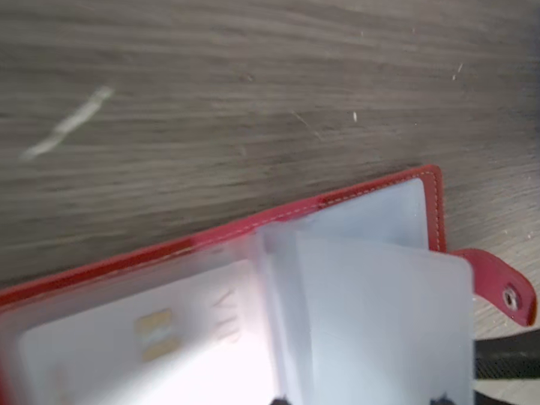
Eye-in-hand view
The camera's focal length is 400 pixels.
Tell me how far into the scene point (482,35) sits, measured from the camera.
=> 164 millimeters
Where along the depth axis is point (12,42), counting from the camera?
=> 98 millimeters
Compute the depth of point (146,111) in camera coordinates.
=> 110 millimeters
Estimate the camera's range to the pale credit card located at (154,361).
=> 117 millimeters
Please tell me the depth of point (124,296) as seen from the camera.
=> 113 millimeters
